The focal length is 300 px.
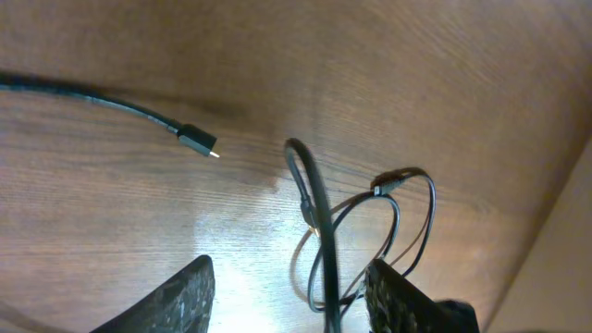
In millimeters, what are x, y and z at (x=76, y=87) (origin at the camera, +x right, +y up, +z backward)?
(-124, 45, -167)

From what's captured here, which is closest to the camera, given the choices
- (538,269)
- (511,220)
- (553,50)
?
(553,50)

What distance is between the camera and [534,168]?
58.9 cm

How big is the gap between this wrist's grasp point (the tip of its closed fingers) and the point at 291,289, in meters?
0.245

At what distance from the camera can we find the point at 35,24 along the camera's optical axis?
0.150m

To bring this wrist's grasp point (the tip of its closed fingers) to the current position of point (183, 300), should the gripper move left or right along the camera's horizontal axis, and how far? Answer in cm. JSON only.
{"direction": "left", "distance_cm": 2.5}

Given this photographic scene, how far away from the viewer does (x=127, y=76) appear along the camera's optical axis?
178 millimetres

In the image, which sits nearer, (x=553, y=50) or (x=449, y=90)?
(x=449, y=90)

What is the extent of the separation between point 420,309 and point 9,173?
0.695ft

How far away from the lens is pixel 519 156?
0.531 m

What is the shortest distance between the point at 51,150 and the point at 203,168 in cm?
8.9

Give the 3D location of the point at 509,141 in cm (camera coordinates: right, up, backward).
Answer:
(34.7, 4.1, -48.8)

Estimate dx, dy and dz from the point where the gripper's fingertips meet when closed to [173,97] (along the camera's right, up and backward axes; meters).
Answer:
(-0.080, 0.079, -0.101)

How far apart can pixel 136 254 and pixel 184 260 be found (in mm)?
37

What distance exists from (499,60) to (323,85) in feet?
0.952

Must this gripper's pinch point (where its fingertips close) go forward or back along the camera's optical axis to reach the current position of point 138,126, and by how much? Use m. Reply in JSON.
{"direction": "forward", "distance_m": 0.095}

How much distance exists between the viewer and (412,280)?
463 millimetres

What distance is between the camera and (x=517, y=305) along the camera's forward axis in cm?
78.7

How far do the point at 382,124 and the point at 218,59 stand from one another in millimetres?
180

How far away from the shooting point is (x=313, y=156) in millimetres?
275

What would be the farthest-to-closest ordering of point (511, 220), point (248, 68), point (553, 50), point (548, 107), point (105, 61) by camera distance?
point (511, 220), point (548, 107), point (553, 50), point (248, 68), point (105, 61)

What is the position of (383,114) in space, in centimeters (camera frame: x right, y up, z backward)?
(8.8, 5.4, -30.7)

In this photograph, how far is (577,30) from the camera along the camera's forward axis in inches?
19.24

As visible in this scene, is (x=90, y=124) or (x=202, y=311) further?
(x=90, y=124)

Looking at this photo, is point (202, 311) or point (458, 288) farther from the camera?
point (458, 288)

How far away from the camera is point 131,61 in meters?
0.177

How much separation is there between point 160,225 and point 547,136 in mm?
686
